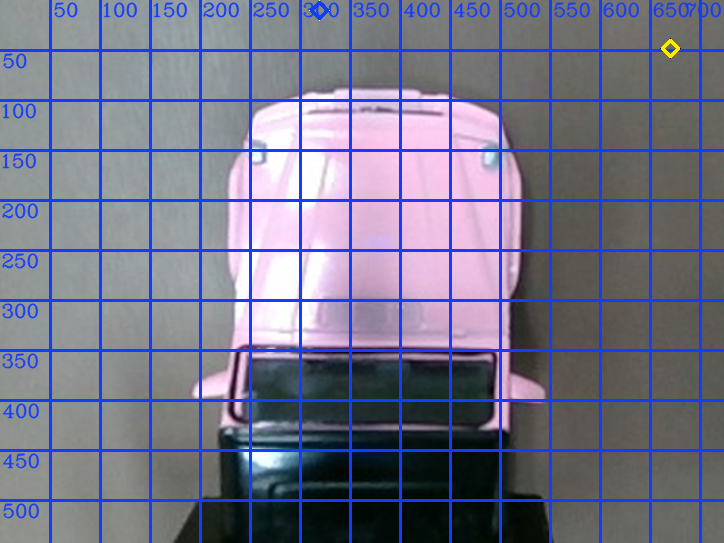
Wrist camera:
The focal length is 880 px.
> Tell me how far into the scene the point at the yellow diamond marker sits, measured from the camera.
16.5 centimeters
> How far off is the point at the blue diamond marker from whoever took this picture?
16.6 centimeters
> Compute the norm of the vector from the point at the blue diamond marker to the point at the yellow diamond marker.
6.9 centimeters
